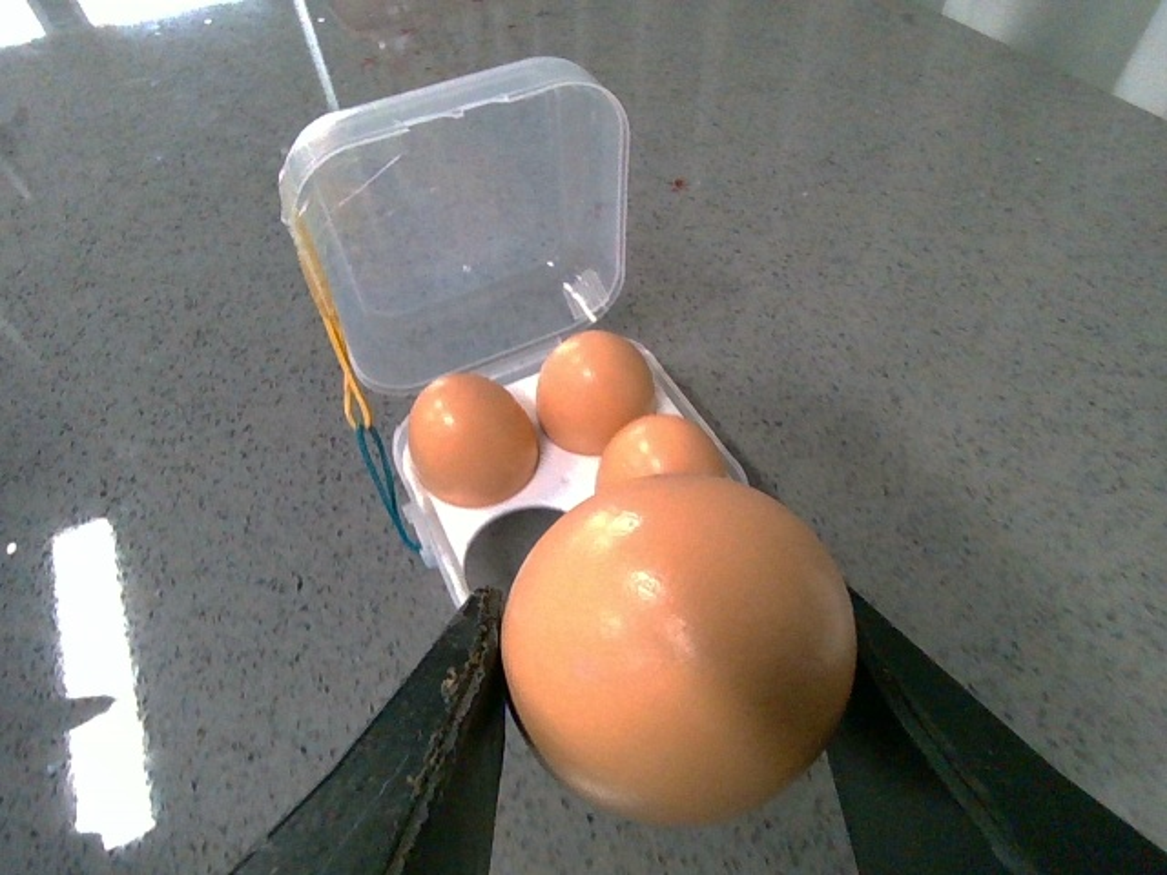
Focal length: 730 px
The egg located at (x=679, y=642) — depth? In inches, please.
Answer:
Somewhere near 2.9 inches.
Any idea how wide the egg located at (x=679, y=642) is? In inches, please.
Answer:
Somewhere near 1.5 inches.
